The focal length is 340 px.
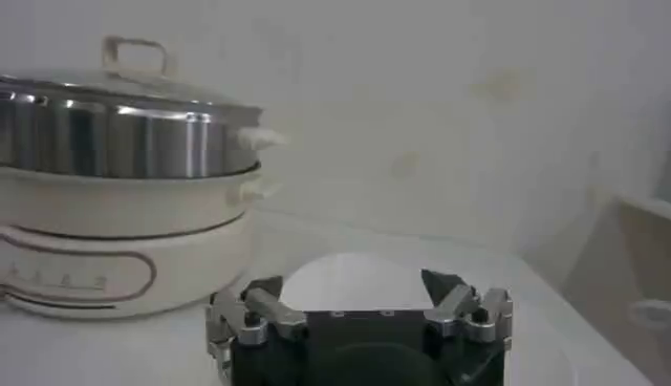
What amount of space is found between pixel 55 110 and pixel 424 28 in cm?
58.4

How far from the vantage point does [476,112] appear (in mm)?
656

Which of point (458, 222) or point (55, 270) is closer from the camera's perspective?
point (55, 270)

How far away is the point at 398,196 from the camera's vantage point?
70.5cm

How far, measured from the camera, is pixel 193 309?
379 mm

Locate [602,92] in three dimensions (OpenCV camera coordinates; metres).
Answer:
(0.492, -0.195, 0.628)

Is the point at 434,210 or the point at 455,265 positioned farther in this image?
the point at 434,210

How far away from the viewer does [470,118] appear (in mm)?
659

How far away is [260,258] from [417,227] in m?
0.343

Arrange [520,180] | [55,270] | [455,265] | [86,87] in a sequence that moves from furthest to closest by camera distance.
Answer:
[520,180] → [455,265] → [55,270] → [86,87]

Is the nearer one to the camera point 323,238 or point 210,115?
point 210,115

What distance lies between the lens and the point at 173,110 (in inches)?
12.19

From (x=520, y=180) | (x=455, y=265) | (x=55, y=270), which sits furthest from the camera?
(x=520, y=180)

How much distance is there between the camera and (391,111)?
671 millimetres

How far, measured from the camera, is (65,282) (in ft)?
1.031

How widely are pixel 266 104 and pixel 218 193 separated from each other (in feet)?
1.245

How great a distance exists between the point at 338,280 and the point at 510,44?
0.532m

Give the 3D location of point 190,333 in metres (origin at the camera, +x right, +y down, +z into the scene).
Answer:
(-0.150, 0.136, 0.344)

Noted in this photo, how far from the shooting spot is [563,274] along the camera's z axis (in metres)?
0.703

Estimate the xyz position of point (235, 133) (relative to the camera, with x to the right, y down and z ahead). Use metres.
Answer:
(-0.112, -0.070, 0.372)

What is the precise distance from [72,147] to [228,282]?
0.222 metres

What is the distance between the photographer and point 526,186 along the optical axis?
2.216 ft
